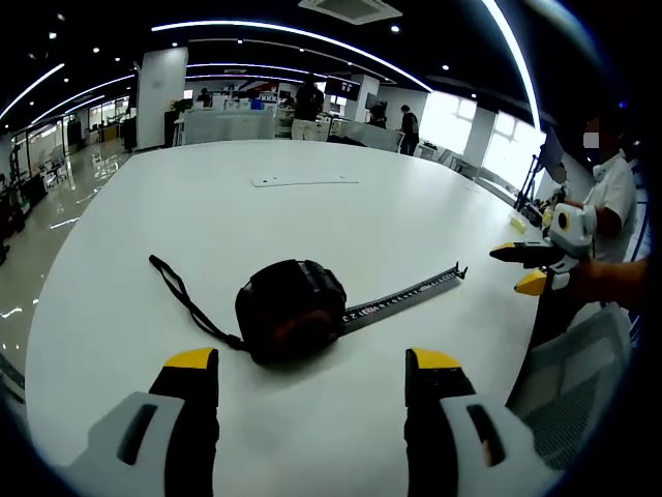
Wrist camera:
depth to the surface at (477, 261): 37.8 centimeters
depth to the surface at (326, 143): 107.5 centimeters
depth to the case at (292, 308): 13.2 centimeters
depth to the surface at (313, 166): 65.4 centimeters
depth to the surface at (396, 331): 21.7 centimeters
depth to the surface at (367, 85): 533.3 centimeters
